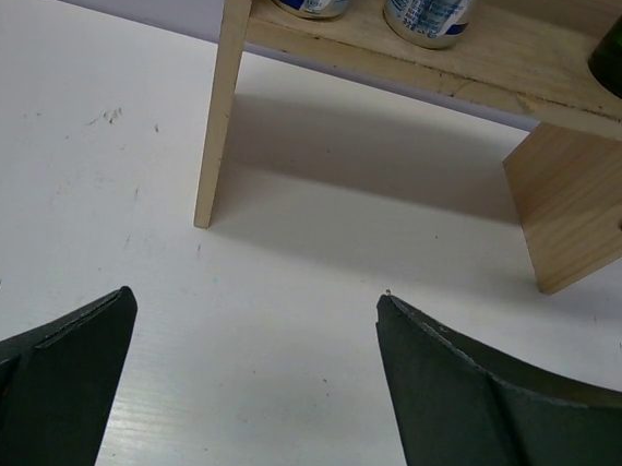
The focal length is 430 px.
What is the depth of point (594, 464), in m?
0.05
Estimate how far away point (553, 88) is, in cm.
27.3
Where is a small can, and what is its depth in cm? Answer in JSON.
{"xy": [429, 16], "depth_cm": 24.5}
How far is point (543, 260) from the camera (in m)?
0.47
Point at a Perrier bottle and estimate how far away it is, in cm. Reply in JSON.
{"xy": [603, 60], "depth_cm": 28.7}
